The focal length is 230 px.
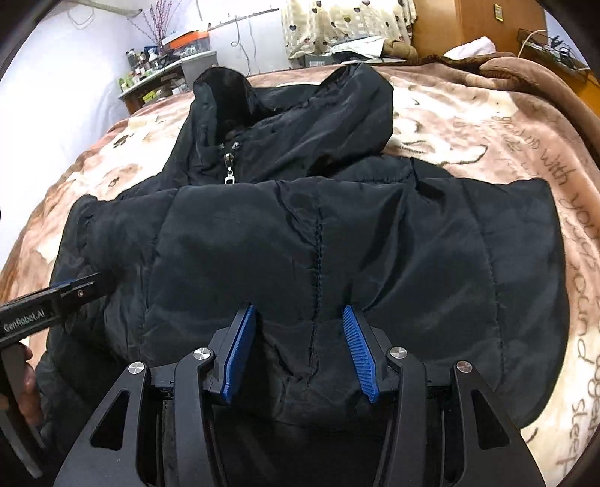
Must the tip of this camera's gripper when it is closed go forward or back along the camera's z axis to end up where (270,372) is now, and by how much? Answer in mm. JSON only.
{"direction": "back", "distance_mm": 29}

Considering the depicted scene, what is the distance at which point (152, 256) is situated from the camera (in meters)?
0.128

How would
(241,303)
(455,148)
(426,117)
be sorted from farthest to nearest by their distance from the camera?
(426,117), (455,148), (241,303)

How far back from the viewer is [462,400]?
0.046 metres

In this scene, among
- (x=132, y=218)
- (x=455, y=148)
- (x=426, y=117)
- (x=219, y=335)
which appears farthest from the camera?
(x=426, y=117)

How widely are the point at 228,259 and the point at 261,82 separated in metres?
0.791

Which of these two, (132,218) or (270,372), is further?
(132,218)

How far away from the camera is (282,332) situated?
0.110 meters

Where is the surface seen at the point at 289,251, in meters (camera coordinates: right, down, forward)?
(-0.005, 0.000, 0.120)

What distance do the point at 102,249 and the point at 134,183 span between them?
0.945 feet

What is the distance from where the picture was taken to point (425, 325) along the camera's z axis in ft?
0.329

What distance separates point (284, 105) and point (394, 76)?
49.0 centimetres

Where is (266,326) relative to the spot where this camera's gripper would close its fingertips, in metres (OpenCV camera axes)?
(-0.017, 0.001, -0.017)

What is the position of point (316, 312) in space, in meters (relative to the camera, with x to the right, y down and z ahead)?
(0.009, 0.030, 0.113)

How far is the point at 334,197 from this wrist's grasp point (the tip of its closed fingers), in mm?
71

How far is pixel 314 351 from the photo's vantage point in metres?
0.105

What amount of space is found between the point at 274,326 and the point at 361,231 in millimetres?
68

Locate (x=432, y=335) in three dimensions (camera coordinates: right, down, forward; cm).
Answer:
(6.7, 4.2, 9.7)

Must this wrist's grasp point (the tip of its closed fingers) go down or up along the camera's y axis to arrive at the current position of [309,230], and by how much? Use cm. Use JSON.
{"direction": "up", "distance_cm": 4.8}

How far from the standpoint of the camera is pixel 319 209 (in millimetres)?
129

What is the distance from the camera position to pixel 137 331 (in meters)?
0.110

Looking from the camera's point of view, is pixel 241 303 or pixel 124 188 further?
pixel 124 188

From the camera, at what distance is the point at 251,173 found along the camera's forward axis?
0.202 m

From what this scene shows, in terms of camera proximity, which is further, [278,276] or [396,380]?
[278,276]

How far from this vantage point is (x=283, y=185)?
0.452 ft

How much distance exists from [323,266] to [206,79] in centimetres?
32.2

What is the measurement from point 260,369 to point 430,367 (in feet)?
0.251
